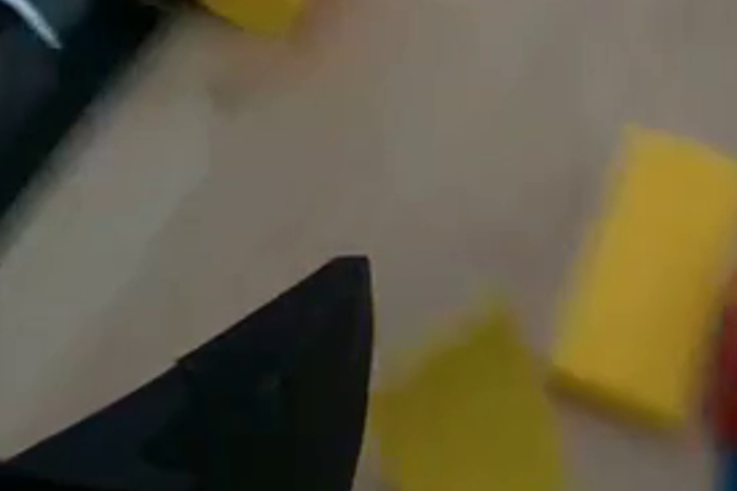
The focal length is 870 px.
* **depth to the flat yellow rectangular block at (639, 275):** 7 inches
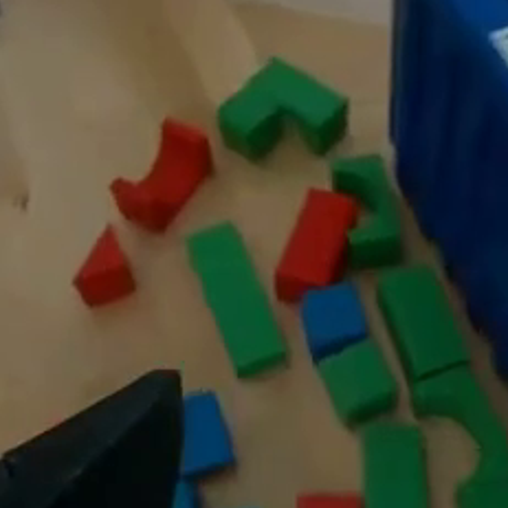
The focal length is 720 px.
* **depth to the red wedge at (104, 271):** 15 inches
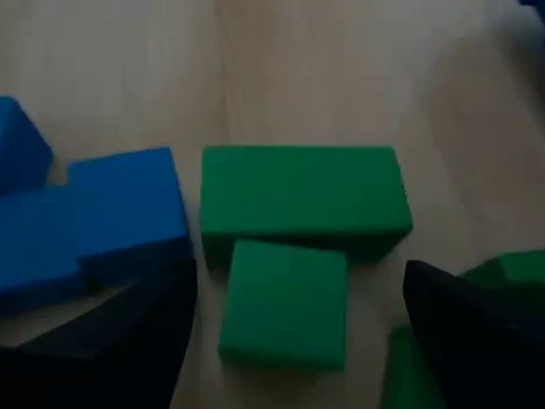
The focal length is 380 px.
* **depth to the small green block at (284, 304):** 4 inches
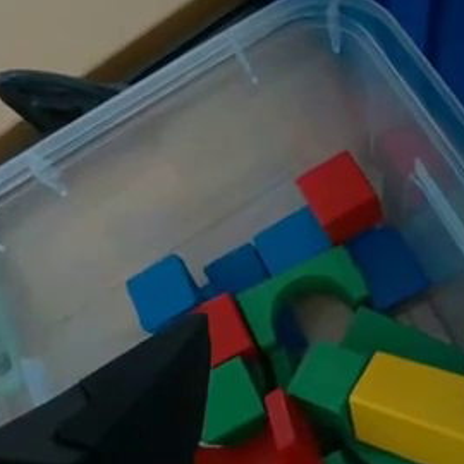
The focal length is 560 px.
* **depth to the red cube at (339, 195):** 11 inches
